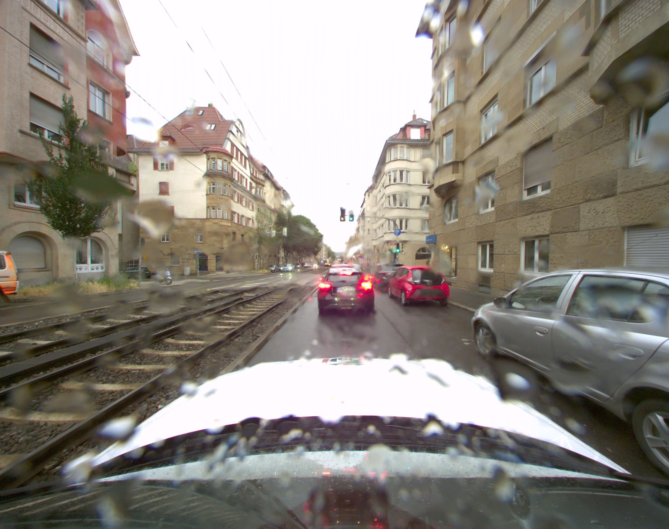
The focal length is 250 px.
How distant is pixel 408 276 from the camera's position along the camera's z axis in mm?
9044

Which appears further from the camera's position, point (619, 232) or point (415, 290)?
point (415, 290)

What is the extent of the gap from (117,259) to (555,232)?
25162 millimetres

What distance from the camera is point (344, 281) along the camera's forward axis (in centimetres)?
751

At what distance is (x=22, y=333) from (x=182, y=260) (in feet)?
107

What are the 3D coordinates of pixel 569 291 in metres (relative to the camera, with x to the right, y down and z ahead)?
(2.44, 0.30, 2.66)

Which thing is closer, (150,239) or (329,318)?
(329,318)

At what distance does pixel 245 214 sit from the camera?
139 ft

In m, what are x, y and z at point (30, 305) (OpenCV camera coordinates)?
(-11.46, 1.55, 9.31)

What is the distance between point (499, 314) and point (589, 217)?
5790 mm

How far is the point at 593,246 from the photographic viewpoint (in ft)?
22.0

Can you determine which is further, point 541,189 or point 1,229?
point 1,229

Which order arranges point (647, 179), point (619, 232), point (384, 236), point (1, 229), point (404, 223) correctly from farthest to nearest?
point (384, 236), point (404, 223), point (1, 229), point (619, 232), point (647, 179)

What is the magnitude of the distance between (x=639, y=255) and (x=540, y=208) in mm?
3144

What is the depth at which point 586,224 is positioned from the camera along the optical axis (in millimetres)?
6916

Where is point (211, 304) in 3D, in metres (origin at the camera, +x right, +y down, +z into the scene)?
(-5.12, 1.64, 10.06)

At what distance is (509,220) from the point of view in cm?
998

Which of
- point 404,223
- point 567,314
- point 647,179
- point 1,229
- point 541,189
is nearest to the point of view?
point 567,314

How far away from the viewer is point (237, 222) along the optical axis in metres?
39.2

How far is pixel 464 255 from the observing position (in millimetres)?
13717

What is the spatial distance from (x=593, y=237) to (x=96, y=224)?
66.1ft

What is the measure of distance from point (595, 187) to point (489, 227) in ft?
15.6

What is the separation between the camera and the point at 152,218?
34238 millimetres
